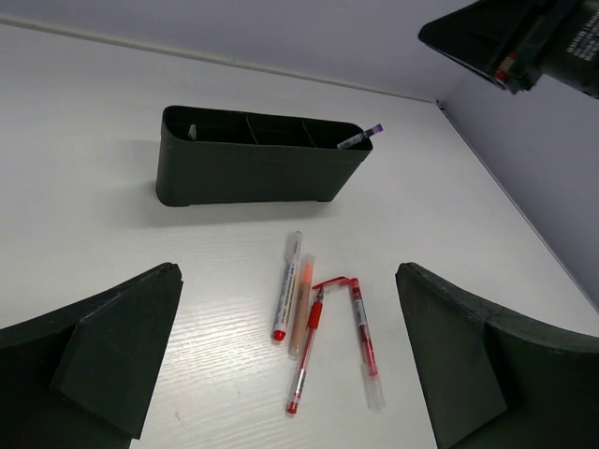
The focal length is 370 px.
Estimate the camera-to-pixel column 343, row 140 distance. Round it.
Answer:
Approx. 45 centimetres.
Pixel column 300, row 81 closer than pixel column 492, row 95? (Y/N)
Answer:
Y.
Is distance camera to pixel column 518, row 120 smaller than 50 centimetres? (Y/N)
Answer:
N.
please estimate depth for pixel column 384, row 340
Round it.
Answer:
Approx. 40 centimetres.
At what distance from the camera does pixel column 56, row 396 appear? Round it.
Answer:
Approx. 8 centimetres.
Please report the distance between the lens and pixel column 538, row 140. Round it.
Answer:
Approx. 72 centimetres.
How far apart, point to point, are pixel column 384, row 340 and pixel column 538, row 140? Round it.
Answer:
Approx. 58 centimetres.
